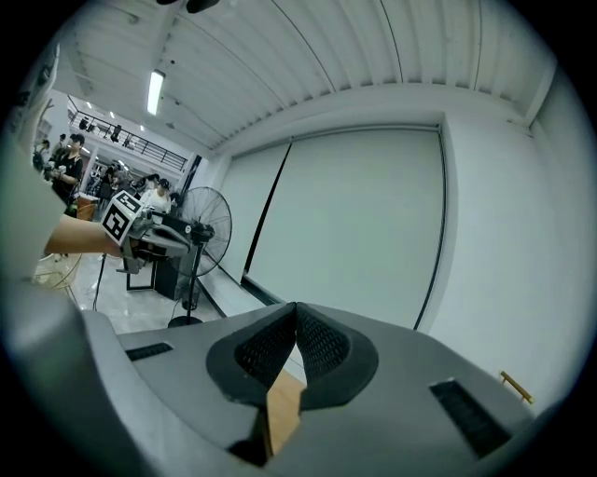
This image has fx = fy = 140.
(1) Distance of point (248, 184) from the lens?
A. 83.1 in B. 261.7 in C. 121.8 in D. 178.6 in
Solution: A
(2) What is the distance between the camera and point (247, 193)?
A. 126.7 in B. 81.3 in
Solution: B
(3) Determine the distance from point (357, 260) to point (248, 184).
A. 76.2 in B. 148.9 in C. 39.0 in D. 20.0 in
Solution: A
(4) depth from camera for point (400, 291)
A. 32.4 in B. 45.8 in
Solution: A
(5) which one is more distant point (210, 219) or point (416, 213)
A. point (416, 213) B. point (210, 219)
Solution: B
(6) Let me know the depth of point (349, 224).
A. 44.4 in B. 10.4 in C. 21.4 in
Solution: A
